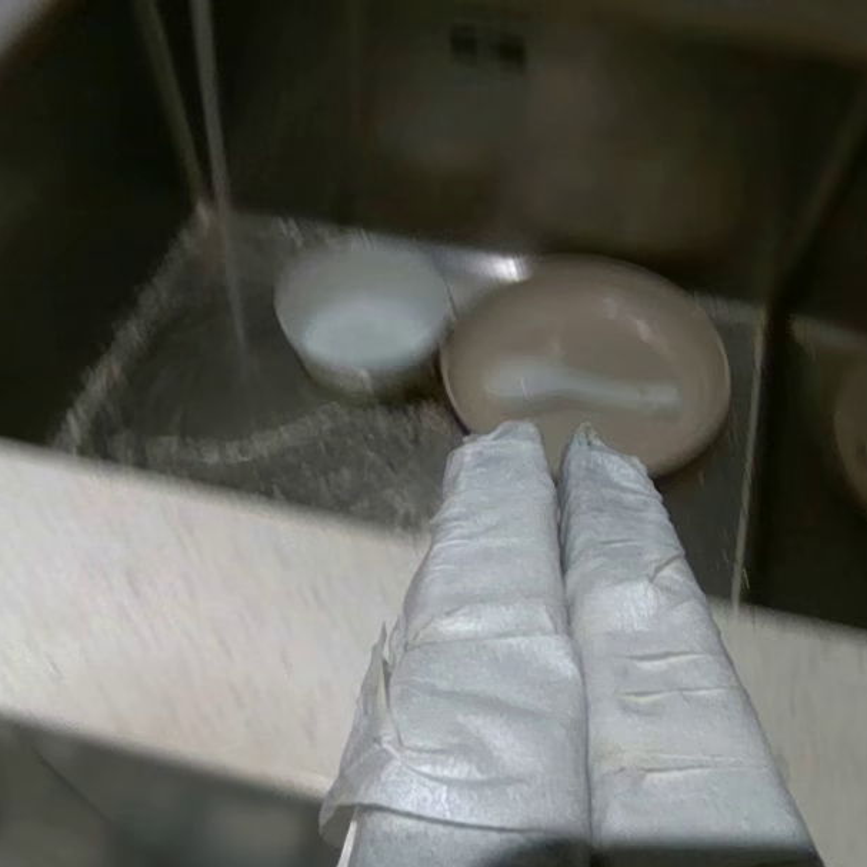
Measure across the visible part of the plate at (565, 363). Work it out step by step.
Physical span ≈ 18.8 cm
Opposite edges: (440, 358), (731, 371)
Span in the image = √((731 − 440)² + (371 − 358)²) = 291 px
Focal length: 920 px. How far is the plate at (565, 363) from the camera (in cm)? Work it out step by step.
Distance from the camera = focal length × physical span / span in the image = 920 × 18.8 / 291 = 59.4 cm
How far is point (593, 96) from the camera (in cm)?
58.1
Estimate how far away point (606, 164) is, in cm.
61.5
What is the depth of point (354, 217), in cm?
69.1
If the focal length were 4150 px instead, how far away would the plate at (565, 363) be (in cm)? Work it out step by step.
Distance from the camera = focal length × physical span / span in the image = 4150 × 18.8 / 291 = 268.1 cm
